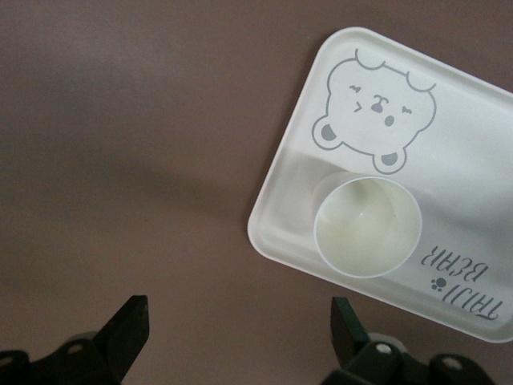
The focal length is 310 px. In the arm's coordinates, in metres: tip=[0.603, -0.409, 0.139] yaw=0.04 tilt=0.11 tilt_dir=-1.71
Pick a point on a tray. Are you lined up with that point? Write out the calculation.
Tray: pixel (381, 110)
Spot straight below the gripper: (251, 232)
Error right in the image ≈ 0.121 m
Error up in the image ≈ 0.112 m
Image right, in the arm's axes = (cos(yaw), sin(yaw)) = (cos(0.04), sin(0.04)) = (0.999, 0.040)
Image up, in the arm's axes = (-sin(yaw), cos(yaw)) = (-0.040, 0.999)
Move = error right × image right + error up × image up = 0.121 × (0.999, 0.040) + 0.112 × (-0.040, 0.999) = (0.116, 0.117) m
New position = tip + move = (0.603, -0.409) + (0.116, 0.117) = (0.719, -0.292) m
Length of the move = √(0.116² + 0.117²) = 0.165 m
Lined up (within 0.02 m)? 0.165 ≥ 0.02, so no
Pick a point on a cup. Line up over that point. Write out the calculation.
Cup: pixel (367, 224)
Spot straight below the gripper: (251, 232)
Error right in the image ≈ 0.113 m
Error up in the image ≈ 0.004 m
Image right, in the arm's axes = (cos(yaw), sin(yaw)) = (cos(0.04), sin(0.04)) = (0.999, 0.040)
Image up, in the arm's axes = (-sin(yaw), cos(yaw)) = (-0.040, 0.999)
Move = error right × image right + error up × image up = 0.113 × (0.999, 0.040) + 0.004 × (-0.040, 0.999) = (0.113, 0.009) m
New position = tip + move = (0.603, -0.409) + (0.113, 0.009) = (0.716, -0.400) m
Length of the move = √(0.113² + 0.009²) = 0.113 m
Lined up before moving (within 0.02 m)? 0.113 ≥ 0.02, so no
